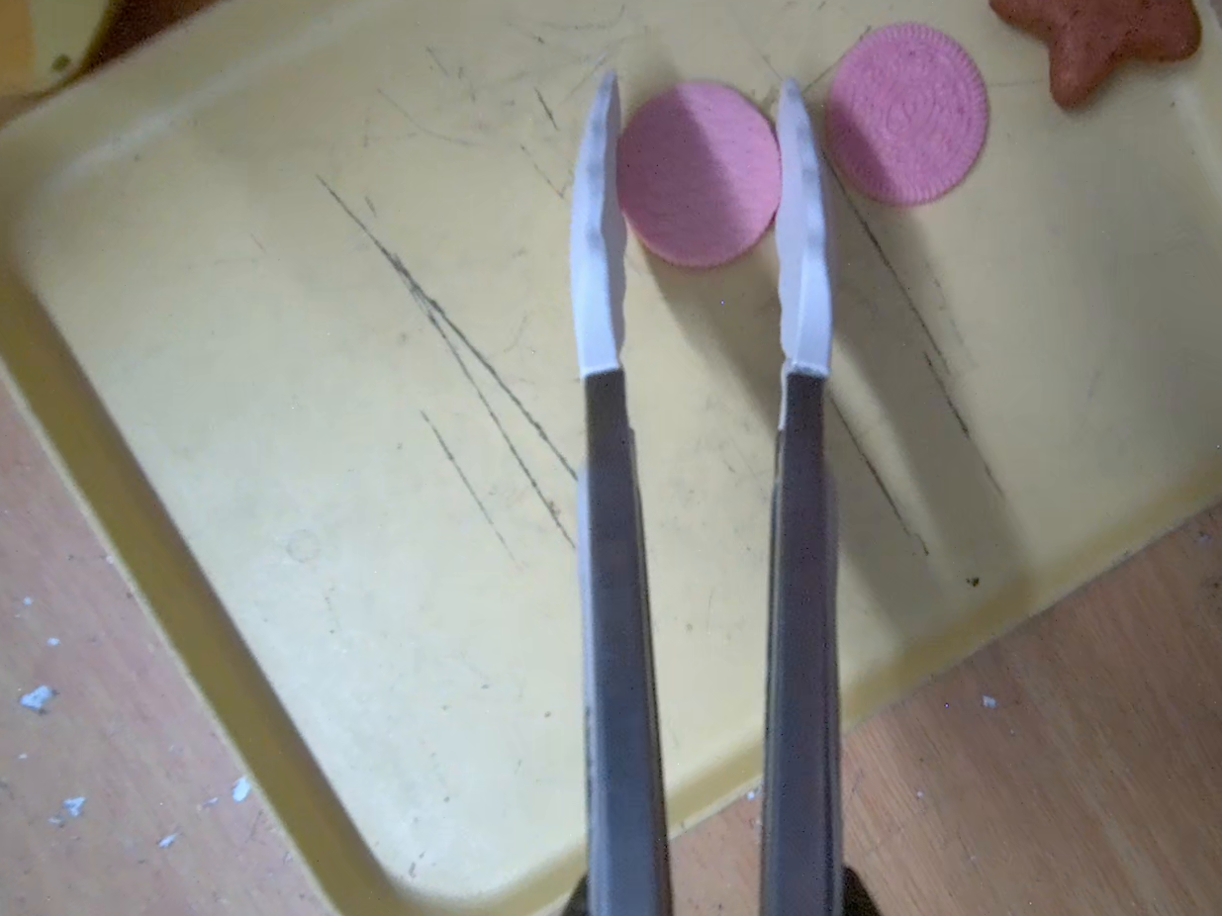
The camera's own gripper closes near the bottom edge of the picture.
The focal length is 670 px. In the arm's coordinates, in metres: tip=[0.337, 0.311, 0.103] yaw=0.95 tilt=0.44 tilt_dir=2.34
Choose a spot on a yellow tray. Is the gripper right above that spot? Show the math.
Yellow tray: at (357, 474)
Spot straight below the gripper: (679, 712)
Gap right in the picture ≈ -0.085 m
Gap up in the picture ≈ 0.061 m
Picture right, in the arm's axes = (cos(yaw), sin(yaw)) = (cos(0.95), sin(0.95)) = (0.582, 0.813)
Picture up, in the arm's axes = (-sin(yaw), cos(yaw)) = (-0.813, 0.582)
Move = gap right · picture right + gap up · picture up = -0.085 · (0.582, 0.813) + 0.061 · (-0.813, 0.582) = (-0.099, -0.034) m
Goal = tip + move = (0.337, 0.311) + (-0.099, -0.034) = (0.238, 0.277) m
Distance to move = √((-0.099)² + (-0.034)²) = 0.105 m
Lined up (within 0.02 m)? 0.105 ≥ 0.02, so no
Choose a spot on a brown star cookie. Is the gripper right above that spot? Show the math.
Brown star cookie: at (1097, 11)
Spot straight below the gripper: (679, 712)
Gap right in the picture ≈ 0.103 m
Gap up in the picture ≈ 0.170 m
Picture right, in the arm's axes = (cos(yaw), sin(yaw)) = (cos(0.95), sin(0.95)) = (0.582, 0.813)
Picture up, in the arm's axes = (-sin(yaw), cos(yaw)) = (-0.813, 0.582)
Move = gap right · picture right + gap up · picture up = 0.103 · (0.582, 0.813) + 0.170 · (-0.813, 0.582) = (-0.078, 0.183) m
Goal = tip + move = (0.337, 0.311) + (-0.078, 0.183) = (0.259, 0.494) m
Distance to move = √((-0.078)² + 0.183²) = 0.199 m
Lined up (within 0.02 m)? 0.199 ≥ 0.02, so no
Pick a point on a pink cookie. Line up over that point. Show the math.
Pink cookie: at (699, 174)
Spot straight below the gripper: (679, 712)
Gap right in the picture ≈ 0.004 m
Gap up in the picture ≈ 0.132 m
Picture right, in the arm's axes = (cos(yaw), sin(yaw)) = (cos(0.95), sin(0.95)) = (0.582, 0.813)
Picture up, in the arm's axes = (-sin(yaw), cos(yaw)) = (-0.813, 0.582)
Move = gap right · picture right + gap up · picture up = 0.004 · (0.582, 0.813) + 0.132 · (-0.813, 0.582) = (-0.105, 0.080) m
Goal = tip + move = (0.337, 0.311) + (-0.105, 0.080) = (0.232, 0.391) m
Distance to move = √((-0.105)² + 0.080²) = 0.132 m
Lined up before the move (within 0.02 m)? 0.132 ≥ 0.02, so no
